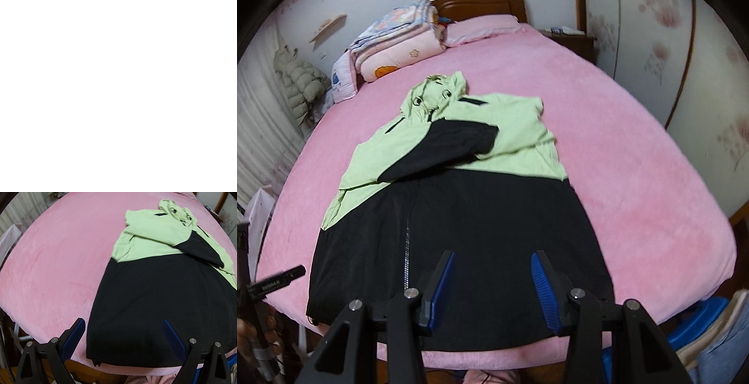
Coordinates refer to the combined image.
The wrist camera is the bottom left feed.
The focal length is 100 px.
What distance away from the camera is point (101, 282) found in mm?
211

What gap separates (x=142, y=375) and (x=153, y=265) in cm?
24.9

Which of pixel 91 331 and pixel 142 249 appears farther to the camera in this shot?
pixel 142 249

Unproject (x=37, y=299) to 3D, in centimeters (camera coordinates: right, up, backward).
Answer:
(-22.0, -3.0, -20.8)

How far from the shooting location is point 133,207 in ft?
1.256

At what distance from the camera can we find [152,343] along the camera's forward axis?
0.158 m

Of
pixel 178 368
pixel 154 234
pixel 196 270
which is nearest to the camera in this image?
pixel 178 368

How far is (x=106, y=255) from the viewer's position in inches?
9.79

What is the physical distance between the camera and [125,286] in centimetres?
20.1

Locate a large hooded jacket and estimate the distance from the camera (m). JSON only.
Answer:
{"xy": [164, 295], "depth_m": 0.194}

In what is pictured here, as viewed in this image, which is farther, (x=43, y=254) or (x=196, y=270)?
(x=43, y=254)

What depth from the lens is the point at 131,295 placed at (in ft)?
0.639

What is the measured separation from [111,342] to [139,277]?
0.141 metres

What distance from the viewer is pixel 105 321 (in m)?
0.178

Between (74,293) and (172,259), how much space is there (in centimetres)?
25.7

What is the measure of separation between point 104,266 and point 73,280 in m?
0.080

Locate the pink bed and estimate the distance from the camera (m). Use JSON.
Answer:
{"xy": [49, 263], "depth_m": 0.253}

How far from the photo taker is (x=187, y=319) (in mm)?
171

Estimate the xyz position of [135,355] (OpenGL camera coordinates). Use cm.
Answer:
(3.0, -12.2, -15.1)
